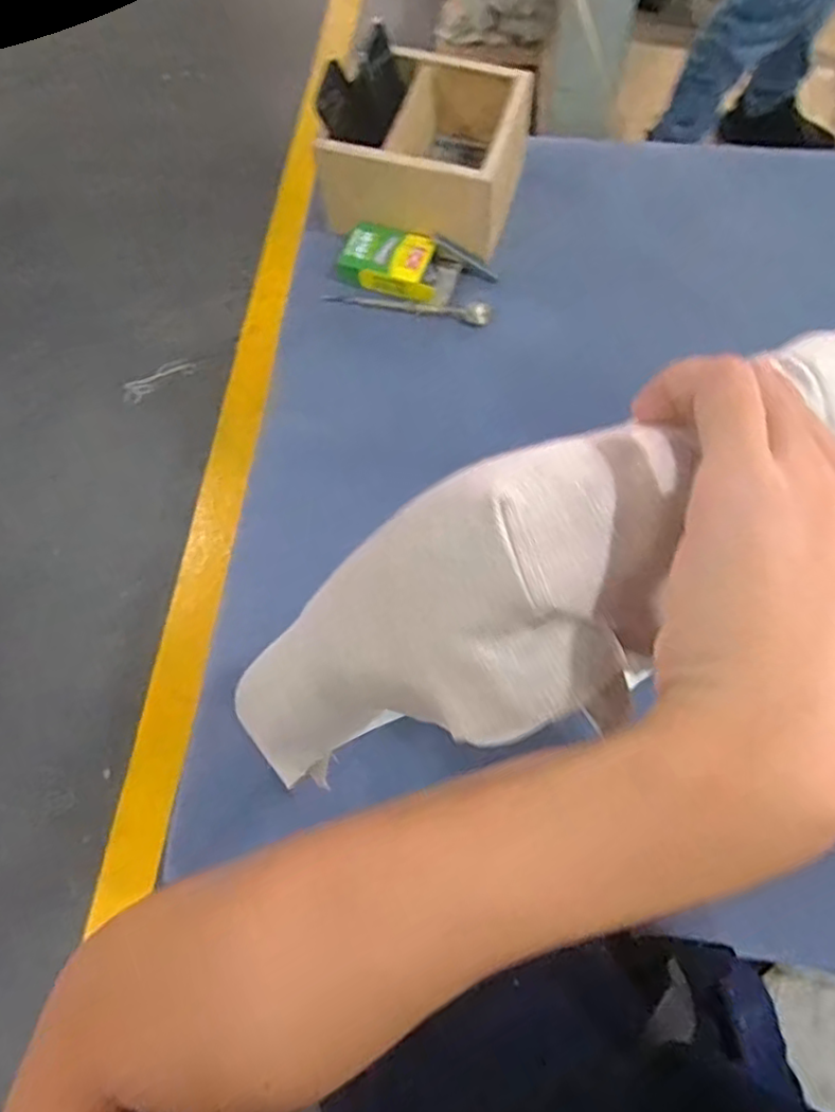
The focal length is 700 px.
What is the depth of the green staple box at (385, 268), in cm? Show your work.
Edge pixels: (336, 268), (434, 289)
True span ~ 12.7 cm
Span in pixels = sqrt((434 - 336)**2 + (289 - 268)**2) = 100 px
Depth = focal length * true span / span in pixels = 700 * 12.7 / 100 = 88.9 cm
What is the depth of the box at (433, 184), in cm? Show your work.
Edge pixels: (317, 137), (521, 173)
True span ~ 25.9 cm
Span in pixels = sqrt((521 - 317)**2 + (173 - 137)**2) = 207 px
Depth = focal length * true span / span in pixels = 700 * 25.9 / 207 = 87.6 cm
